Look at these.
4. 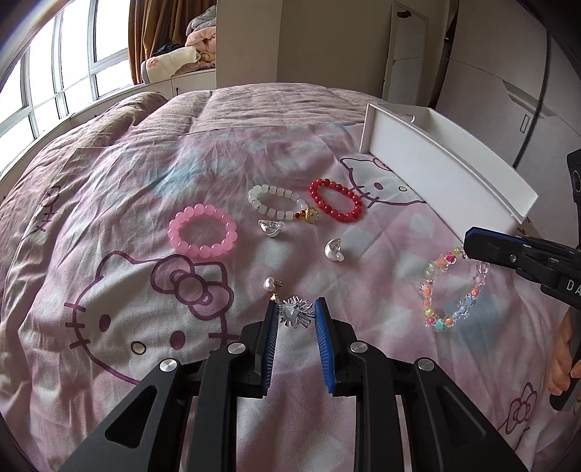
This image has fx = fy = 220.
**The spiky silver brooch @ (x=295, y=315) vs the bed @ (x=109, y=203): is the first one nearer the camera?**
yes

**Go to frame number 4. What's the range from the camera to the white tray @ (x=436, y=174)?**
0.25 metres.

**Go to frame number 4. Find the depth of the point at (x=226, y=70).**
Roughly 0.98 metres from the viewpoint.

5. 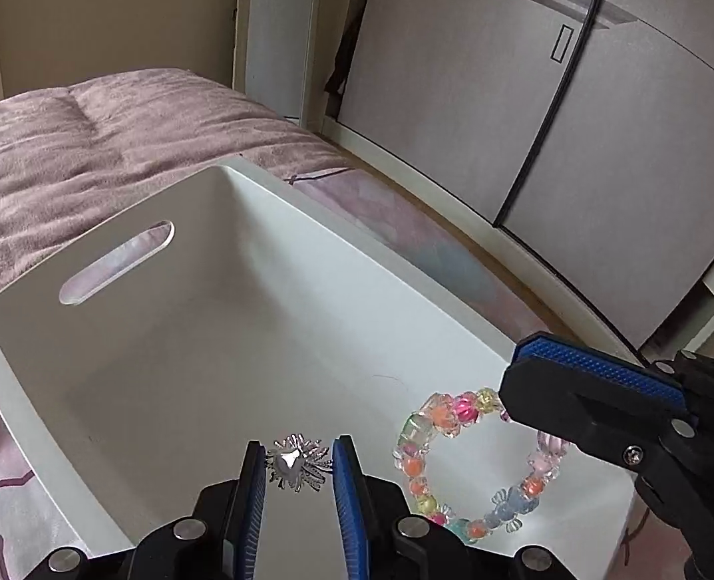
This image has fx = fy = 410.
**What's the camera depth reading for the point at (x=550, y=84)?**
Looks like 1.14 metres.

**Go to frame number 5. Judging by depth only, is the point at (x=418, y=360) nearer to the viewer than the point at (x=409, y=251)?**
yes

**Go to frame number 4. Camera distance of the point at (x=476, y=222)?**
It's about 0.21 metres away.

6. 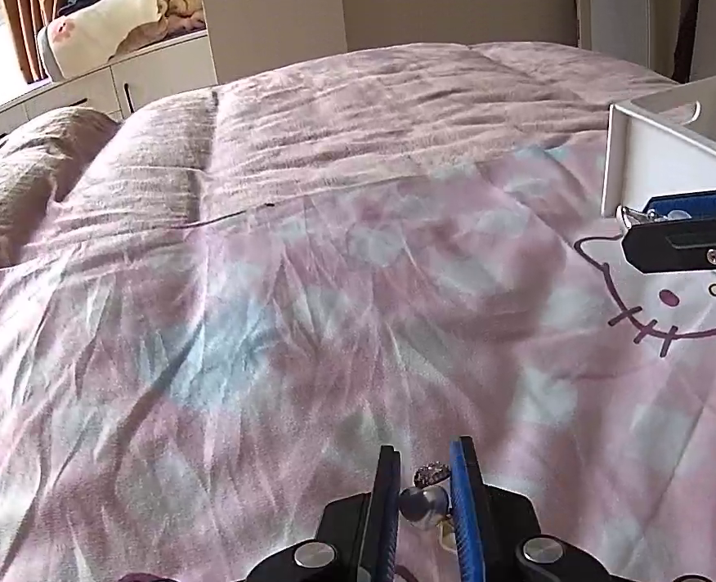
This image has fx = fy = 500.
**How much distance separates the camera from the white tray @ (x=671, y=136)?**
It's about 0.29 metres away.

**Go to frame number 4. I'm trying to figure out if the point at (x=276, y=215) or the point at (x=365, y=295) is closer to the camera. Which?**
The point at (x=365, y=295), it seems.

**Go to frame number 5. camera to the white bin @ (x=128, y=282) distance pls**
Roughly 0.21 metres from the viewpoint.

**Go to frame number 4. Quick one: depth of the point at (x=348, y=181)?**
Roughly 0.30 metres from the viewpoint.

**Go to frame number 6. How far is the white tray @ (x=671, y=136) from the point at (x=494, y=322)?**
They're about 0.19 metres apart.

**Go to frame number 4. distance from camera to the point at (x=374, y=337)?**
Estimated at 0.18 metres.

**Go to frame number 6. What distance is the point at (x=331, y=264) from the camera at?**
Approximately 0.34 metres.

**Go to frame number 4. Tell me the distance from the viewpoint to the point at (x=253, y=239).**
Roughly 0.23 metres from the viewpoint.

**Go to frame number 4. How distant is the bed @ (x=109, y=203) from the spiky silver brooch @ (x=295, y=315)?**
approx 0.27 metres

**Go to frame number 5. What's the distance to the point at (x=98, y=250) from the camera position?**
Depth: 0.18 metres.

